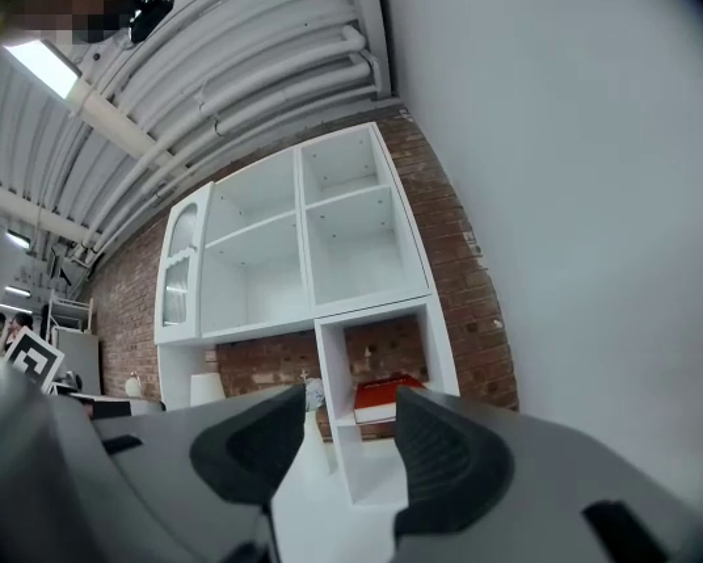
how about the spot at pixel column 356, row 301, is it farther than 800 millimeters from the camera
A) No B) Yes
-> A
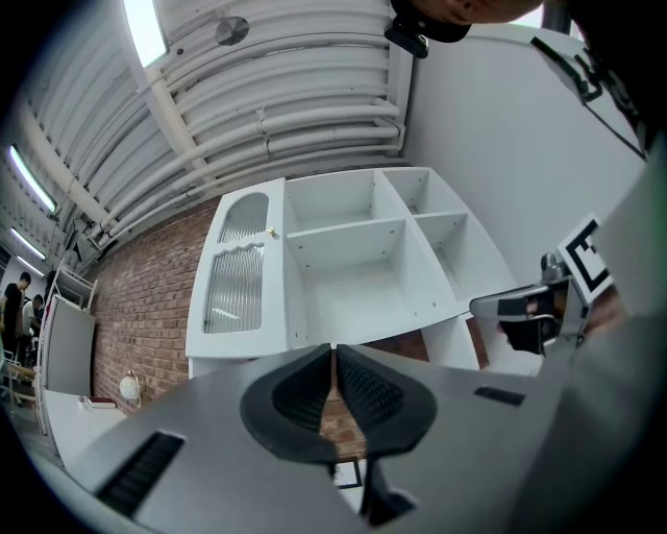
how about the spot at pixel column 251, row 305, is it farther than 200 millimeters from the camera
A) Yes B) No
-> A
